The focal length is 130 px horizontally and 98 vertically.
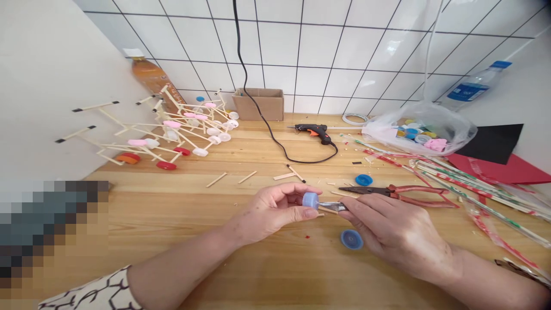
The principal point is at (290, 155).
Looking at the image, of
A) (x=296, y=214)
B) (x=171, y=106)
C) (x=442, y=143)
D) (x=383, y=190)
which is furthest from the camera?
(x=171, y=106)

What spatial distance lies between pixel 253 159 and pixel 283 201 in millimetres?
173

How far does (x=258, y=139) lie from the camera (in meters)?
0.39

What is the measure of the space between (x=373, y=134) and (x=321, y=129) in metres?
0.16

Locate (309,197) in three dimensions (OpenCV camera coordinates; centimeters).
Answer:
(2.4, 7.2, 17.4)

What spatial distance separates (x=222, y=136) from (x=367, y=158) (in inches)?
15.32

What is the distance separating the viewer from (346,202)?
0.17 m

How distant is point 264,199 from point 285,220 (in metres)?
0.04

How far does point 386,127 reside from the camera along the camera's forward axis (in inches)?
16.04

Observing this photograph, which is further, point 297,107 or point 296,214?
point 297,107

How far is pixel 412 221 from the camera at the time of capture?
0.425 feet

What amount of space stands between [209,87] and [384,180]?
61.7 cm

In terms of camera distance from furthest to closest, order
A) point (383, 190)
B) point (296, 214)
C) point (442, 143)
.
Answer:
1. point (442, 143)
2. point (383, 190)
3. point (296, 214)

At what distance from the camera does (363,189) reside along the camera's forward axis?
27.0 cm

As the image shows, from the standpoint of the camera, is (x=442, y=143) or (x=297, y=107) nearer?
(x=442, y=143)

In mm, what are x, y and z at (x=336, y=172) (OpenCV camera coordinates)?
(105, 53, 312)

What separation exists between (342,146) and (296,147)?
0.13 m

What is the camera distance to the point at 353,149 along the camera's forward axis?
373 millimetres

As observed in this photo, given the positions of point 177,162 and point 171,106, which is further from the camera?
point 171,106

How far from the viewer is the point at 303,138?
40.7cm

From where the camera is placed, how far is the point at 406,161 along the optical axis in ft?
1.16

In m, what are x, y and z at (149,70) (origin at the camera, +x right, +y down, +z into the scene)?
(-0.330, -0.261, 0.313)

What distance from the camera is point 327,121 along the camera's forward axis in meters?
0.48
